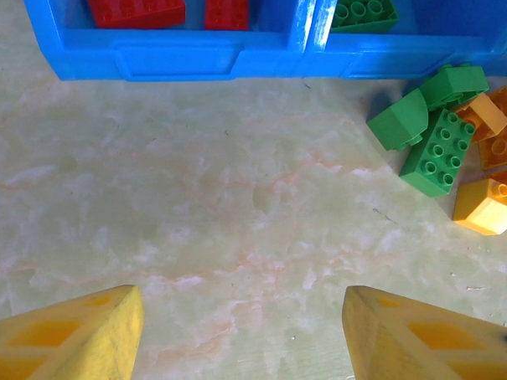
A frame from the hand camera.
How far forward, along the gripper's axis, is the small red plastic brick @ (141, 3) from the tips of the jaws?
Roughly 193 mm ahead of the tips.
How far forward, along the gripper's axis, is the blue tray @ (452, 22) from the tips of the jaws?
Roughly 225 mm ahead of the tips.
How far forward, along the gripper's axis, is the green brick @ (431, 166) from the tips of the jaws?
Roughly 152 mm ahead of the tips.
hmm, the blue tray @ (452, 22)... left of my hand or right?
Confirmed: right.
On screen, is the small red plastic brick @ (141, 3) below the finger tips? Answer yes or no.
No.
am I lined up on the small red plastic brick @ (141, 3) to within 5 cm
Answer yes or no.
No.
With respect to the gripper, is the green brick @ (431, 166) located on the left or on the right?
Right, that's it.
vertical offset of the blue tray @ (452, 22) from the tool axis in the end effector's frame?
Go 55 mm up.
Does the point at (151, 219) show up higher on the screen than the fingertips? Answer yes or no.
Yes.
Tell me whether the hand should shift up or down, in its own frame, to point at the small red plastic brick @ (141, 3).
Move up.
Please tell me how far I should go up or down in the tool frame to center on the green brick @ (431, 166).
You'd move 39 mm down.
